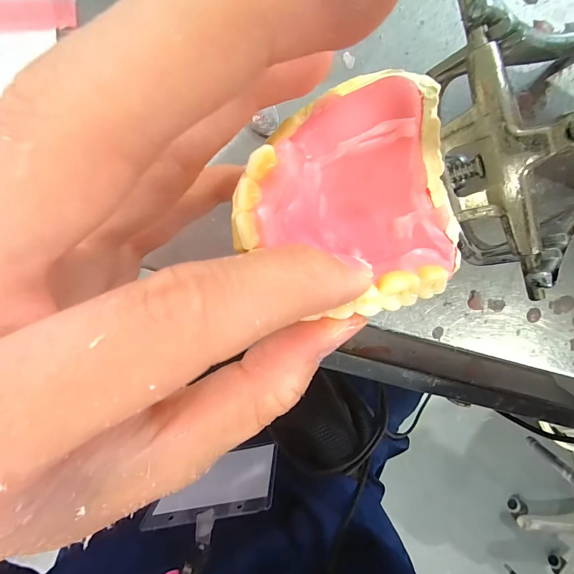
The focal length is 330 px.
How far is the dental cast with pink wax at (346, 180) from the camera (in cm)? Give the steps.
Edge pixels: (346, 80), (346, 318)
Physical size ≈ 5.8 cm
Size in the image = 318 - 80 = 238 px
Distance from the camera = focal length × physical size / size in the image = 330 × 5.8 / 238 = 8.0 cm
